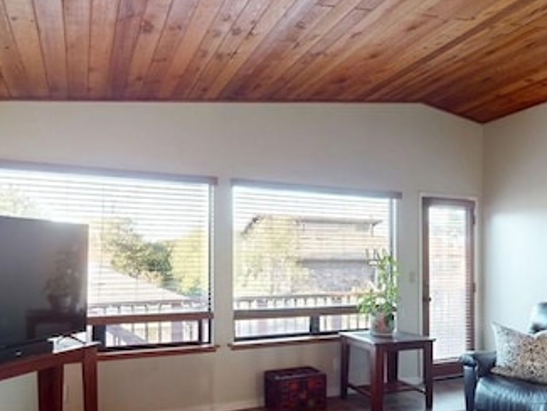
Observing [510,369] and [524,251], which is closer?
[510,369]

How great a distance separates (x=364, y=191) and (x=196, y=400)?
97.2 inches

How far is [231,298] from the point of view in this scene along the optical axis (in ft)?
13.7

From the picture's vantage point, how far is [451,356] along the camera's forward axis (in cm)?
505

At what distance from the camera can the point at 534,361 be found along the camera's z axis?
305 cm

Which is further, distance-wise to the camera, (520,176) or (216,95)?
(520,176)

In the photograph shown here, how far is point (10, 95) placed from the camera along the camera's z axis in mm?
3637

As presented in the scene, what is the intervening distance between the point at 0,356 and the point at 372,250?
128 inches

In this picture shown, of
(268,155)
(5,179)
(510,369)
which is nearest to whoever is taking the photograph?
(510,369)

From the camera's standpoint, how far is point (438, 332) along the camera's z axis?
5.02 m

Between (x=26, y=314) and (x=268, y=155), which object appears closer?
(x=26, y=314)

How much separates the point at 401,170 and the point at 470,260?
1.34 meters

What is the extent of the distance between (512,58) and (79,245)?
3.47 metres

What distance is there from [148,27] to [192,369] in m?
2.59

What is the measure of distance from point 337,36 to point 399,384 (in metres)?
2.99

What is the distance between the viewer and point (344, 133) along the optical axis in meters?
4.74

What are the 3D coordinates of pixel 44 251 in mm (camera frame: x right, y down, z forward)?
(-1429, 308, 3164)

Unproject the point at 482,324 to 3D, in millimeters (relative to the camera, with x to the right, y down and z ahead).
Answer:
(2337, 1328, 5161)

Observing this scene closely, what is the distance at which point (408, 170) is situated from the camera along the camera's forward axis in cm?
498

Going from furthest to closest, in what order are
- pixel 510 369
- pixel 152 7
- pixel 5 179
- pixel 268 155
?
pixel 268 155 > pixel 5 179 > pixel 510 369 > pixel 152 7

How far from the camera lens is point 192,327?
4100mm

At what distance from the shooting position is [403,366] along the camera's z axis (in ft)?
15.6

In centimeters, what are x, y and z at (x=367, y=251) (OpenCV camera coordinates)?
(95, 47, 479)
